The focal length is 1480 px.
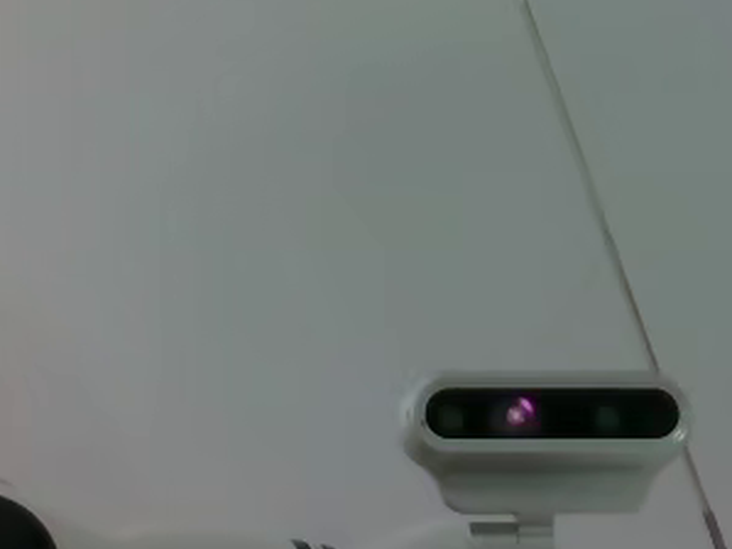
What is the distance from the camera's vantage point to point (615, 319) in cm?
87.0

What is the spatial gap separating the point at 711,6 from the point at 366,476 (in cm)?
34.8

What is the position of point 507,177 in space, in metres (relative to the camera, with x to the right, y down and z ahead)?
(0.085, -0.058, 0.883)

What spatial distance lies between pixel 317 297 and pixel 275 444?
3.54 inches

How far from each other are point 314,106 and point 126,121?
0.115 m

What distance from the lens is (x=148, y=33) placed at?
36.04 inches

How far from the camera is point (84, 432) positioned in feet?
2.954

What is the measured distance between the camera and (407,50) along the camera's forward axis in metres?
0.895

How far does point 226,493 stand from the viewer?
88.9 cm

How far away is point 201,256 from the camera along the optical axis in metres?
0.902

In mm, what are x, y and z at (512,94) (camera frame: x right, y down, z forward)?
(88, -109, 885)

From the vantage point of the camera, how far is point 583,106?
2.887 feet

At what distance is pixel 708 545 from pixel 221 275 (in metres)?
0.329

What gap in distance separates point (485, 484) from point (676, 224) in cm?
39.2

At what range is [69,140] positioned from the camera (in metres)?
0.916

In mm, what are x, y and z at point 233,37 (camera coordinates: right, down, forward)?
(-80, -144, 908)

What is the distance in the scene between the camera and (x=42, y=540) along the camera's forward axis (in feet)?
1.673

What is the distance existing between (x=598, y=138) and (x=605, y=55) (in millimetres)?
51
